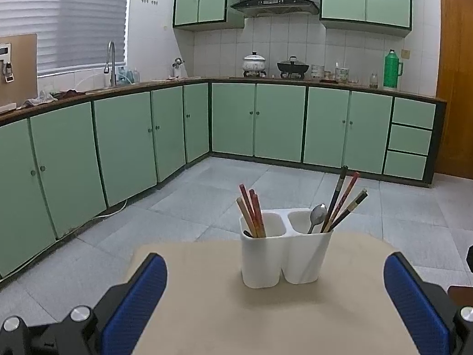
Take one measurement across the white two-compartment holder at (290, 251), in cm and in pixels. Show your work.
Real span ≈ 14.2 cm
Opposite edges: (242, 250), (328, 245)
Span in the image = √((328 − 242)² + (250 − 245)²) = 86 px
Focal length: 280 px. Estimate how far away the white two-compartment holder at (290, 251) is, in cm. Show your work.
Depth = focal length × real span ÷ span in the image = 280 × 14.2 ÷ 86 = 46.2 cm
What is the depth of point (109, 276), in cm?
109.1
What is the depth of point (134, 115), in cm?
164.5
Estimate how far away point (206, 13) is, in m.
2.36
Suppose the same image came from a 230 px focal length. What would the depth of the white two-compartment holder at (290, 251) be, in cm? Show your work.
Depth = focal length × real span ÷ span in the image = 230 × 14.2 ÷ 86 = 38.0 cm
